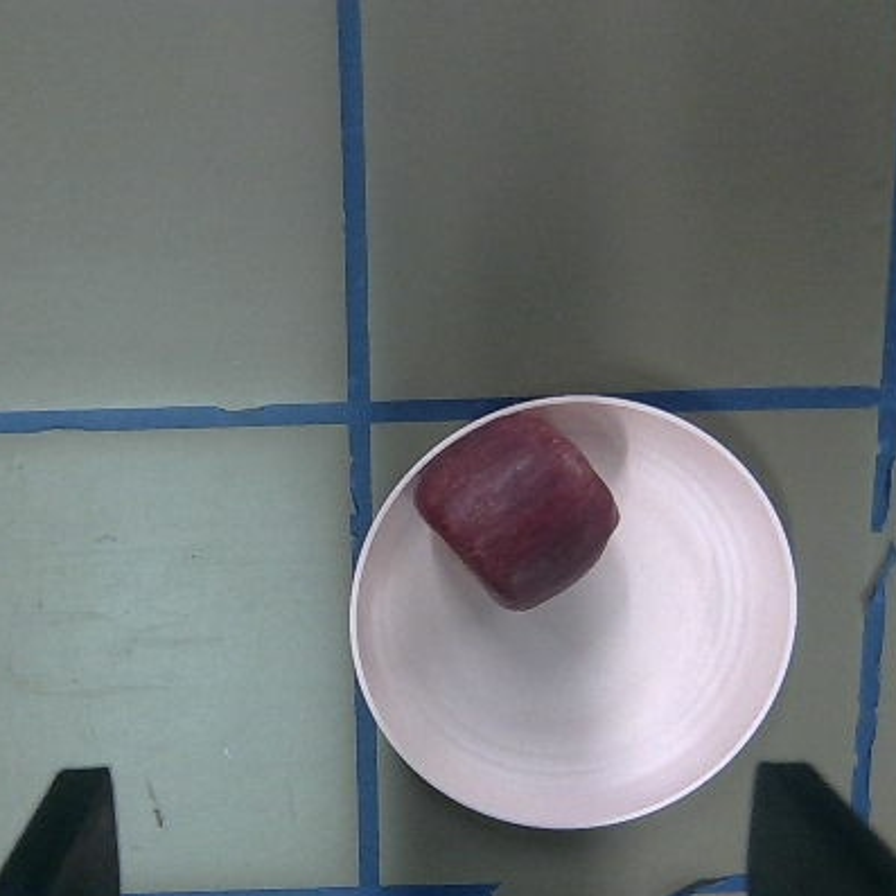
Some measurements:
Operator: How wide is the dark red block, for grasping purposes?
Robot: 0.072 meters
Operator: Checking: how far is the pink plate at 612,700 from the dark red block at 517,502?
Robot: 0.141 meters
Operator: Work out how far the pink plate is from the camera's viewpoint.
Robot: 0.496 meters
